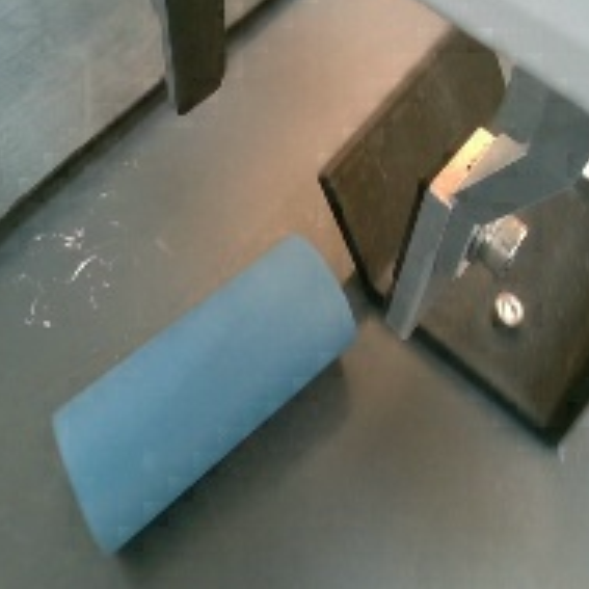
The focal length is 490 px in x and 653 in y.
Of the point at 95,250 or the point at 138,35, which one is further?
the point at 138,35

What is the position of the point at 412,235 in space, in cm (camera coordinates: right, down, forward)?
(2.9, -1.1, 12.3)

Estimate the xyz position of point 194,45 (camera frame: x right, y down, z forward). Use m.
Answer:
(-0.032, -0.059, 0.152)

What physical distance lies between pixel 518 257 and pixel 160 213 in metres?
0.159

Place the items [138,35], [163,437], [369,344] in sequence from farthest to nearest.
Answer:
[138,35], [369,344], [163,437]

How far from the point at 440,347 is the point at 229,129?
0.139m

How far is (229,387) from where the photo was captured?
0.158m

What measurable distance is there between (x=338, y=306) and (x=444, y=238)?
0.204 ft

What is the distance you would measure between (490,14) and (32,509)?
0.580 ft

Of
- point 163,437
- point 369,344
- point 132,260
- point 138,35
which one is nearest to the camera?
point 163,437

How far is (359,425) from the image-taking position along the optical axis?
0.180 meters

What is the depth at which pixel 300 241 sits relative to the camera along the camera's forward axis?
0.184 m

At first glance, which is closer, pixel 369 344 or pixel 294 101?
pixel 369 344

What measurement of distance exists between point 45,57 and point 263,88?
11.4cm

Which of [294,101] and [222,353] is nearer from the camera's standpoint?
[222,353]

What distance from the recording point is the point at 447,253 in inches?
4.71

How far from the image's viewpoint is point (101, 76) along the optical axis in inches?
9.63

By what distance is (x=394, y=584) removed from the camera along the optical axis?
15.6 centimetres

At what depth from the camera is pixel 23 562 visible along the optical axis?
0.158 metres

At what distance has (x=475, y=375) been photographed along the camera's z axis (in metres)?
0.184

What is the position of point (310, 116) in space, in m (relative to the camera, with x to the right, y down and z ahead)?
(0.008, -0.071, 0.261)

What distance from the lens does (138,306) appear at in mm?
205

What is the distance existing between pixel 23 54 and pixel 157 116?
69mm
